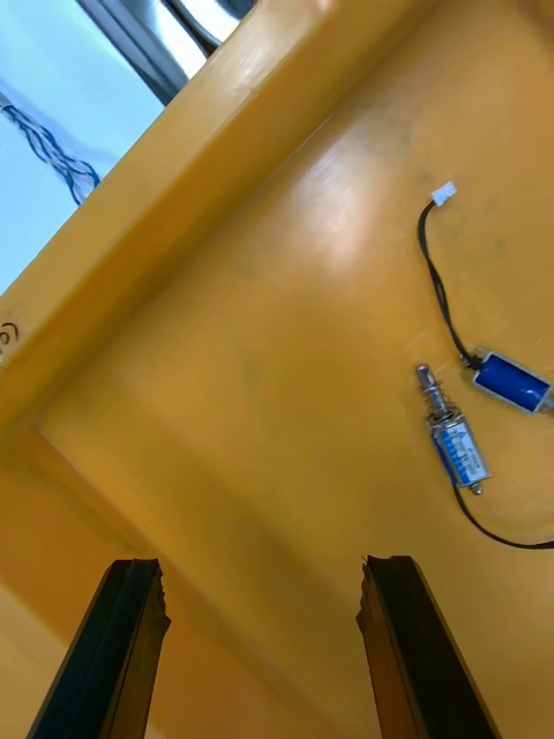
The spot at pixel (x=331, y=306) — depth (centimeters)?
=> 19.0
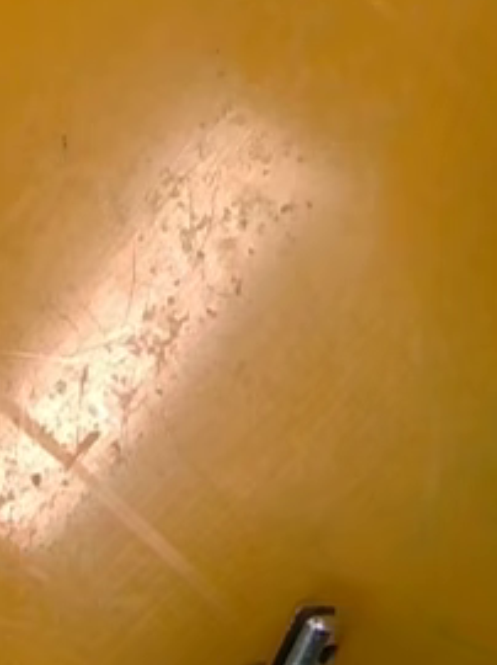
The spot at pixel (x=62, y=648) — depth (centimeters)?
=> 10.4
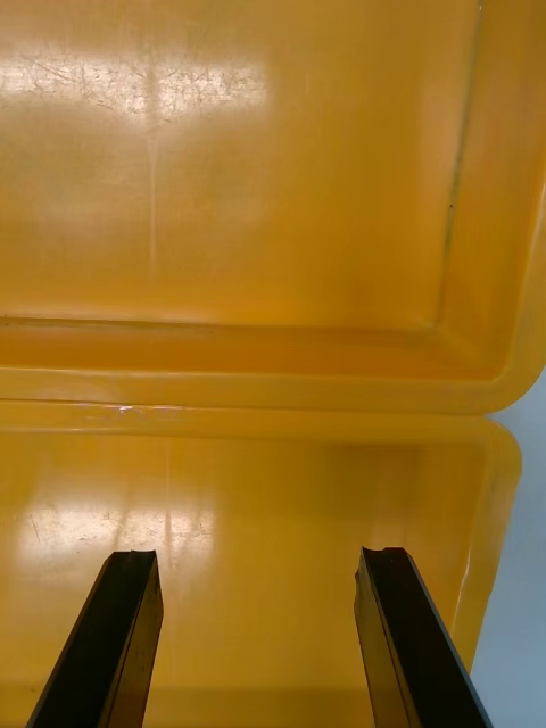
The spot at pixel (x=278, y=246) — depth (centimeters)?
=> 23.1
